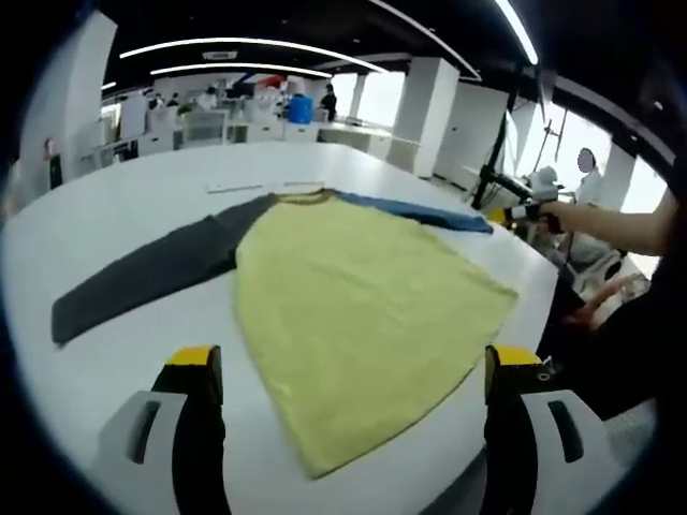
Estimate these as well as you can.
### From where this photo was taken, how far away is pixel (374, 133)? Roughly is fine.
Around 110 inches.

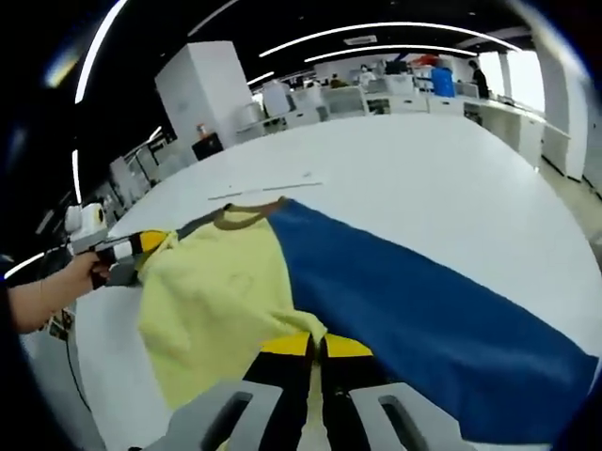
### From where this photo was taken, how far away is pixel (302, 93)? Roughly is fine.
Around 68 inches.

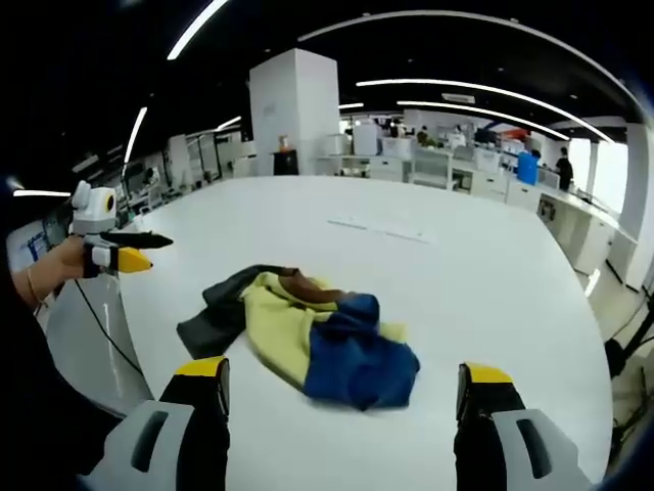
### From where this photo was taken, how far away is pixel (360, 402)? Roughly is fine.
Around 7 inches.

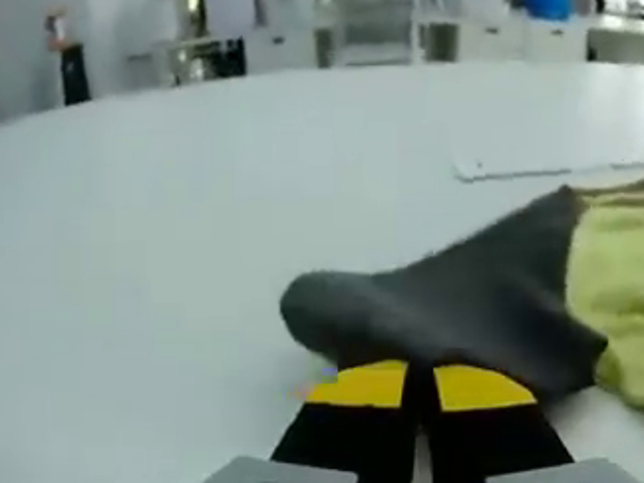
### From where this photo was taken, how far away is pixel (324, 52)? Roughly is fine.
Around 83 inches.

